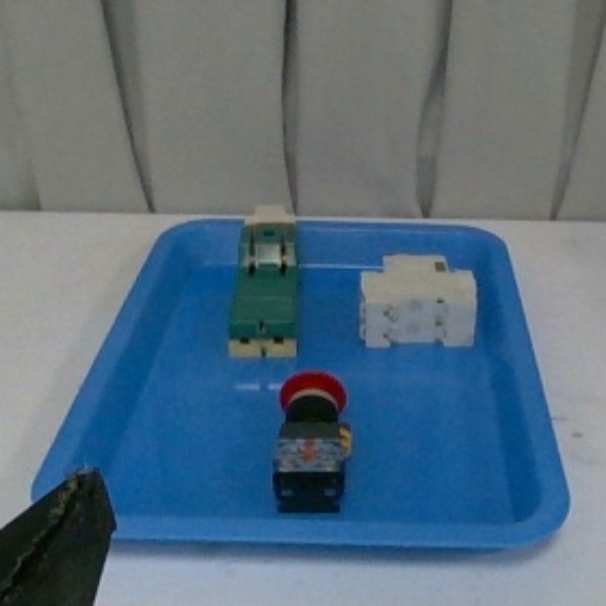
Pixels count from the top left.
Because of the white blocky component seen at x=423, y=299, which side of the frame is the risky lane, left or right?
right

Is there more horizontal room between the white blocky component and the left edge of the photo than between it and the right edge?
yes

